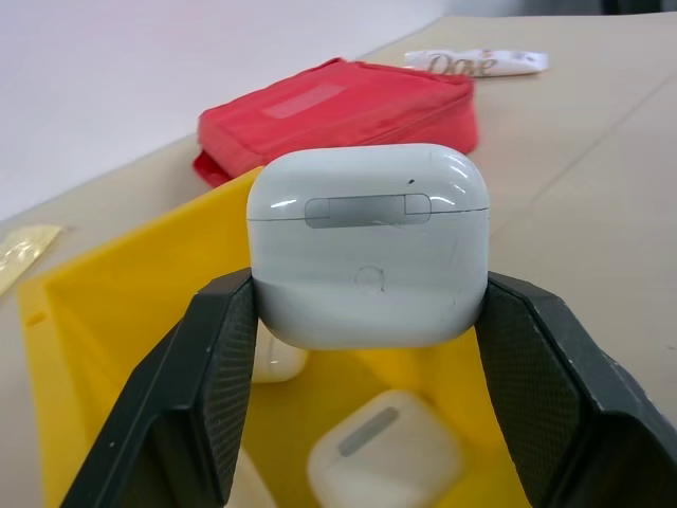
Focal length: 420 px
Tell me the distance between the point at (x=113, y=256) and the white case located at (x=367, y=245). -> About 0.156m, straight-line.
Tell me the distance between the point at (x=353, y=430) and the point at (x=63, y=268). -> About 0.148m, straight-line.
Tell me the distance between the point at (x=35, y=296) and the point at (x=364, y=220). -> About 0.168m, straight-line.
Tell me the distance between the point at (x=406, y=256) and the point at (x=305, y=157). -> About 0.031m, straight-line.
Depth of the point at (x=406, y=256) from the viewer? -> 0.086m, roughly.
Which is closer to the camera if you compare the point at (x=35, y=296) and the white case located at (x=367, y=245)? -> The white case located at (x=367, y=245), it seems.
